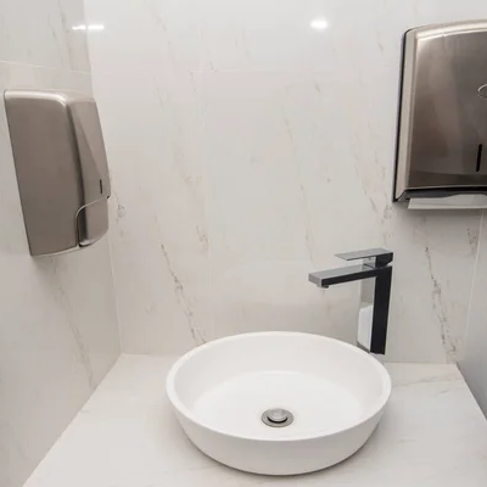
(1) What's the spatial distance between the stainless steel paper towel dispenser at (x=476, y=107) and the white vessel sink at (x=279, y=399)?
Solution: 0.587m
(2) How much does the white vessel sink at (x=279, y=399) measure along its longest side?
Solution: 0.370m
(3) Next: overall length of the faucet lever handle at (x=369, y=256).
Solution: 0.094m
